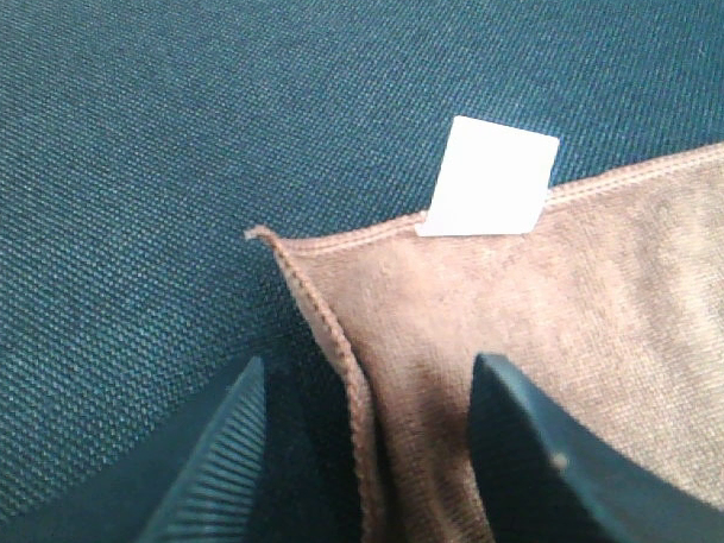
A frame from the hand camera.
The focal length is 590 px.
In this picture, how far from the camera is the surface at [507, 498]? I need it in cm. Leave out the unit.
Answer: 9.9
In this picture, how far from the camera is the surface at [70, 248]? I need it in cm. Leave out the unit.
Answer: 15.4
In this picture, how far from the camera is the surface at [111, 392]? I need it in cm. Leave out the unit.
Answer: 13.7
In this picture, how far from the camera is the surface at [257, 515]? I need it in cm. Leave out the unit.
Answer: 12.8
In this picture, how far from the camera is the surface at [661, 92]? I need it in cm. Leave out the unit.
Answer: 18.2
